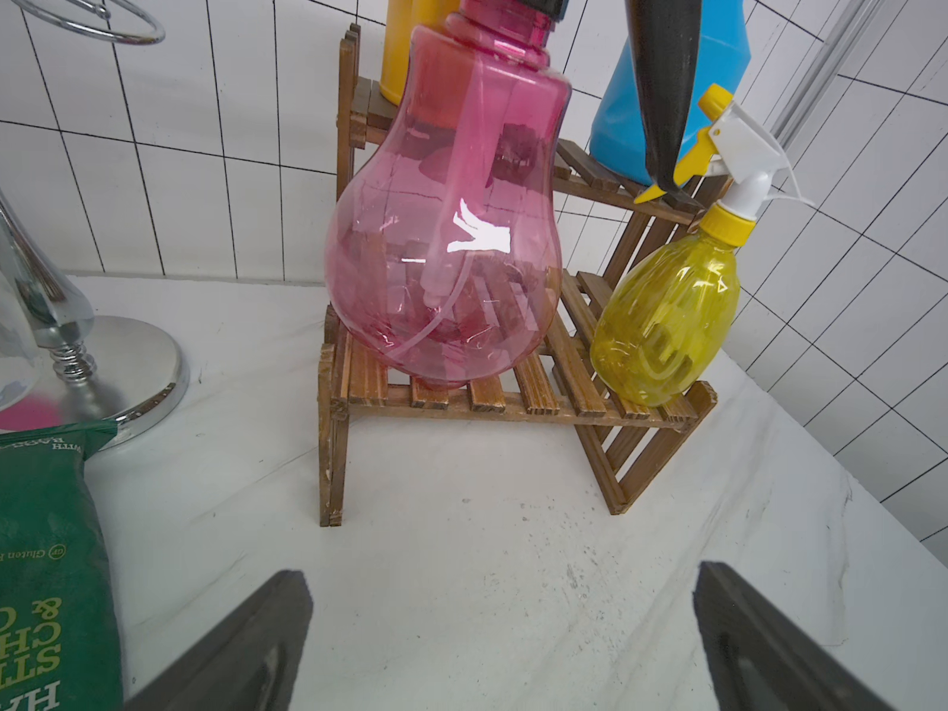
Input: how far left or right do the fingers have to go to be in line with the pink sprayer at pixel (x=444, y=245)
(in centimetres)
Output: Close to 2.0 centimetres to the left.
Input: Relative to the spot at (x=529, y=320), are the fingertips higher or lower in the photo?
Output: The fingertips are lower in the photo.
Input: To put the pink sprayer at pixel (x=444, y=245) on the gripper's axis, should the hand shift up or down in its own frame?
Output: The gripper should go up.
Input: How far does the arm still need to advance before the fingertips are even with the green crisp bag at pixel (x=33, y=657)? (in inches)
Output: About 2.2 inches.
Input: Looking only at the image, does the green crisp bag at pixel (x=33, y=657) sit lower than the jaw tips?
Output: Yes.
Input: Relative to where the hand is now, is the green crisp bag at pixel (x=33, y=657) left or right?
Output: Left!
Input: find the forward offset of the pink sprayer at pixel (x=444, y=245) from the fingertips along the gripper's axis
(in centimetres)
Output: About 14.4 centimetres.
